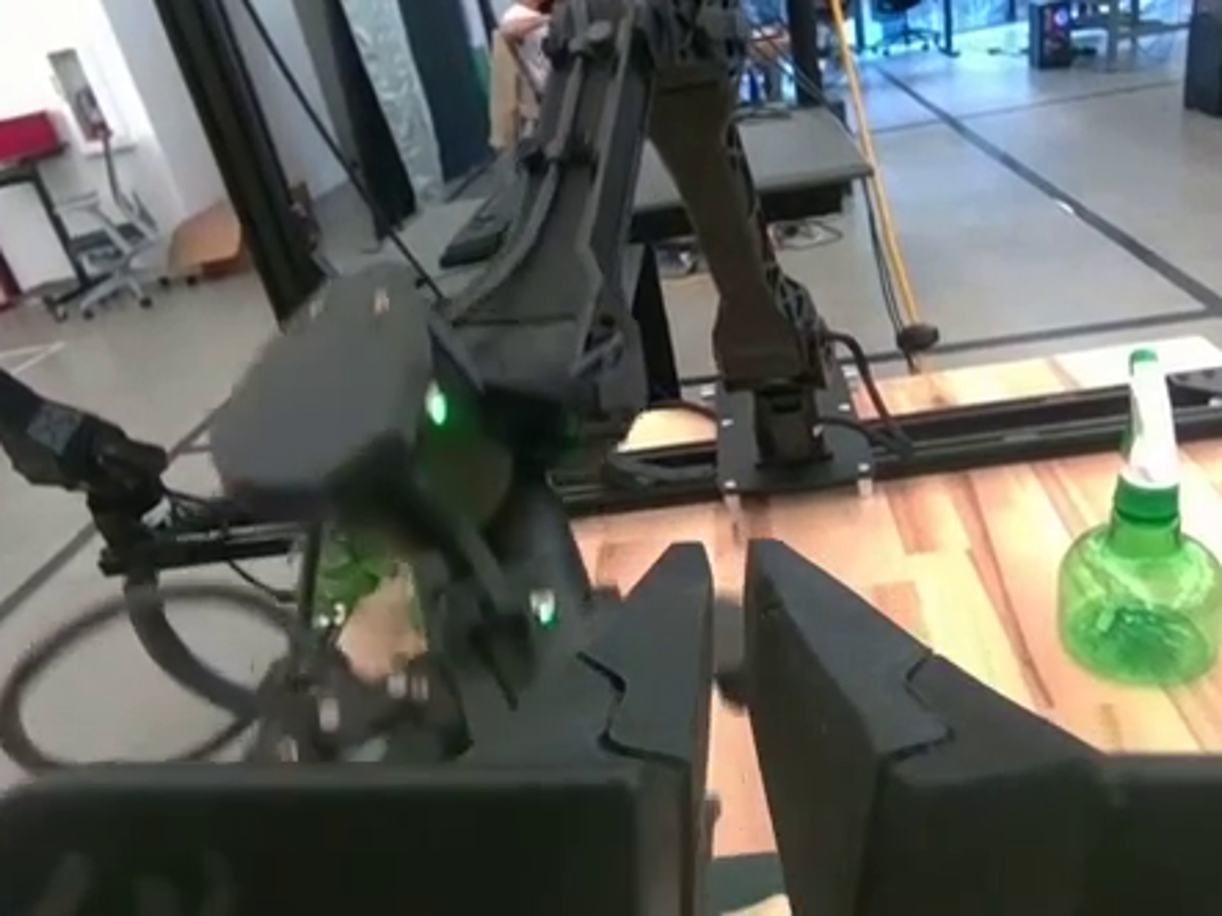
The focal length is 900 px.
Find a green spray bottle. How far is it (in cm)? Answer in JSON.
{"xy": [1143, 580], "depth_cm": 48.9}
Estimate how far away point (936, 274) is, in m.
3.343
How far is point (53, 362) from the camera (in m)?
4.498
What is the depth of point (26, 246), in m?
5.330
